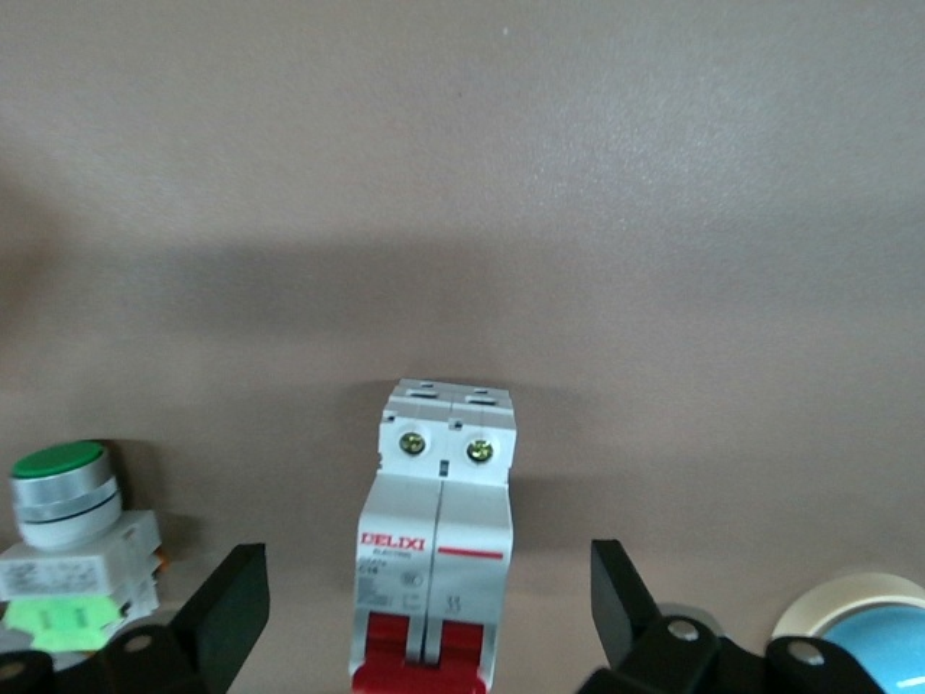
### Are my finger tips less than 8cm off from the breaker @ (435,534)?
yes

